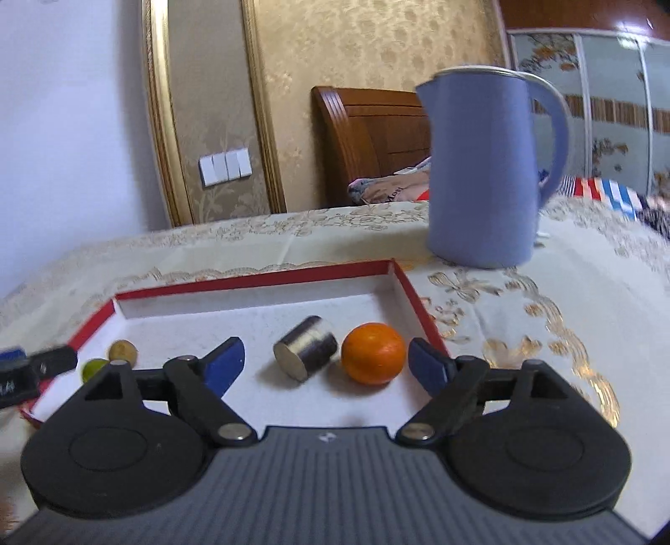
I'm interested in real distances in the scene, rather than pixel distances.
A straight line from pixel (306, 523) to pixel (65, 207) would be 42.8 inches long.
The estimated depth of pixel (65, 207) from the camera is 28.1 inches.
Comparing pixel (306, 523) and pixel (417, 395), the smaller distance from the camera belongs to pixel (306, 523).
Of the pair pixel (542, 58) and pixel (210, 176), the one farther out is pixel (542, 58).
